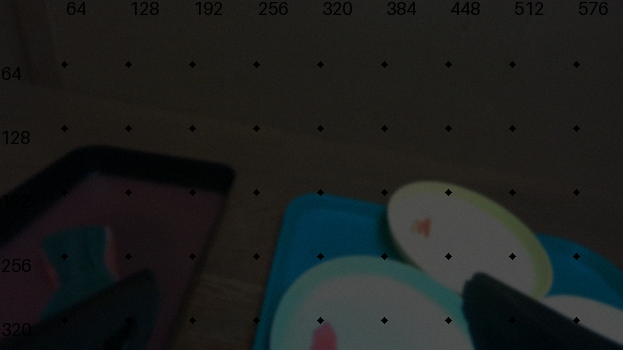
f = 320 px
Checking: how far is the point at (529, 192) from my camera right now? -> 56 centimetres
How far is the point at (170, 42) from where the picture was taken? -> 55 centimetres
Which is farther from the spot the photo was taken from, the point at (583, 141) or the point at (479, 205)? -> The point at (583, 141)
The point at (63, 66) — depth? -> 58 centimetres
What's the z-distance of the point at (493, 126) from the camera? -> 60 centimetres
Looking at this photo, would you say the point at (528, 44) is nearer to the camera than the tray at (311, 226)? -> No
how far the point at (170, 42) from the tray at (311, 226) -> 42 centimetres
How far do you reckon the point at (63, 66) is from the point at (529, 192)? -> 88 centimetres
